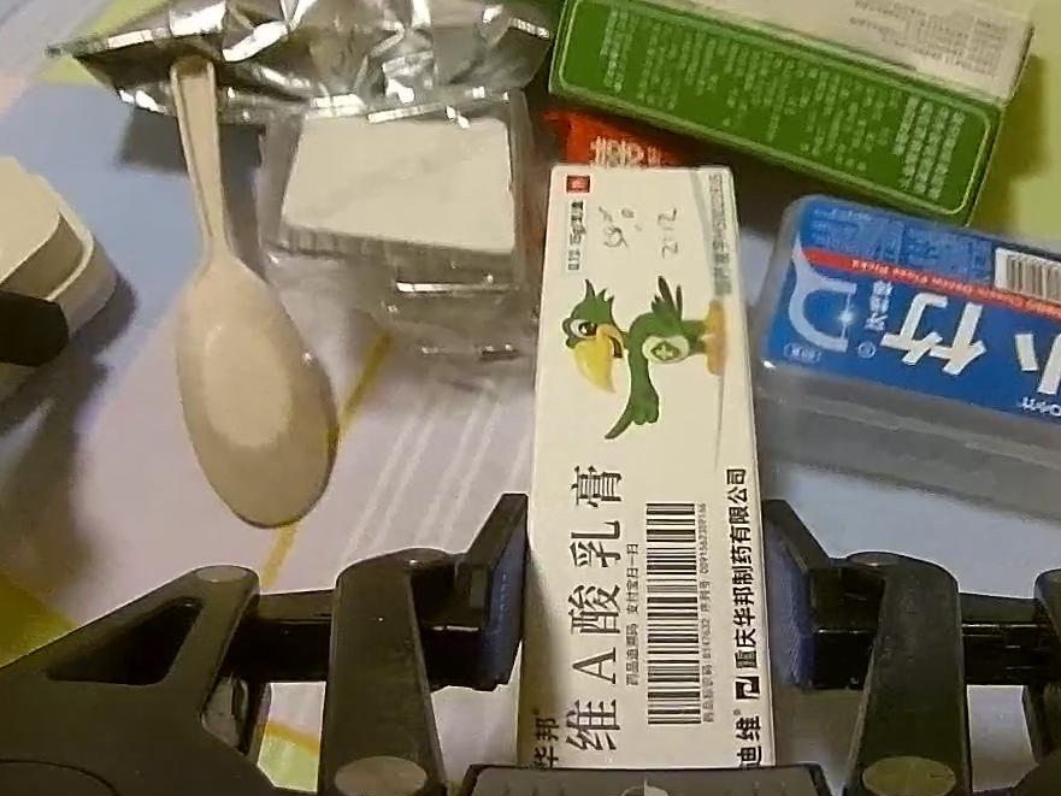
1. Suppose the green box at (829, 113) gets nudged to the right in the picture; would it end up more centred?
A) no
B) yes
A
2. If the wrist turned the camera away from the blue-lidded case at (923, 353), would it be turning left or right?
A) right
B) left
B
